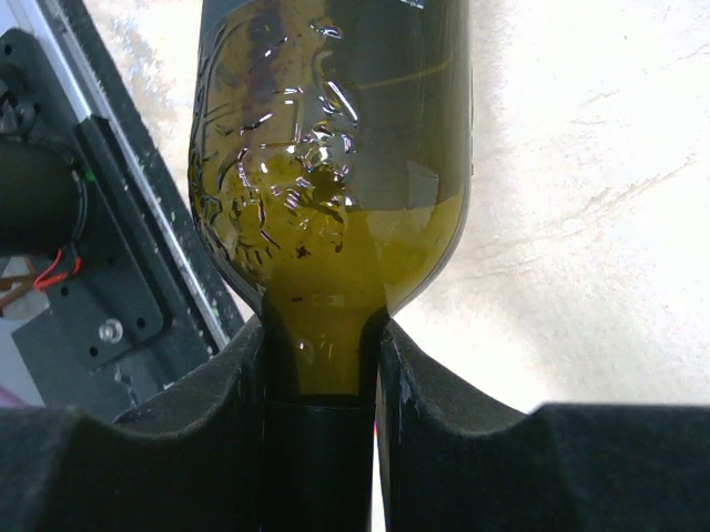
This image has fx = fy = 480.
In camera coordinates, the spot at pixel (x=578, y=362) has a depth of 0.22 m.
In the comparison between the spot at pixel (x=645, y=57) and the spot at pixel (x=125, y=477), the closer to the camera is the spot at pixel (x=125, y=477).
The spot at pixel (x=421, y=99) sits 0.12 m from the camera.
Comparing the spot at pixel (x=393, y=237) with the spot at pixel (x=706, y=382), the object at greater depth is the spot at pixel (x=706, y=382).
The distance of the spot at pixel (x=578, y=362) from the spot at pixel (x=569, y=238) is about 0.06 m.
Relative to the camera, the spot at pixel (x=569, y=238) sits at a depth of 0.22 m.
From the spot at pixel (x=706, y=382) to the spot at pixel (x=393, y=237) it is 0.17 m.
